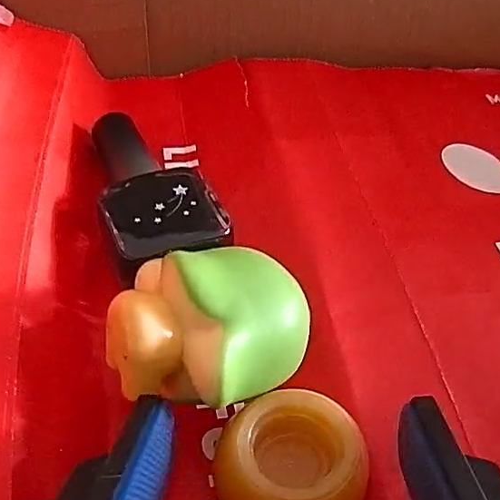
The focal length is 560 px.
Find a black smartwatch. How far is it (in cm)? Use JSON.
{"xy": [153, 210], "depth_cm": 15.6}
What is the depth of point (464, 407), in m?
0.14
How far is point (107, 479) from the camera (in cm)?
8.8
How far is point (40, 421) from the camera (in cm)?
11.7
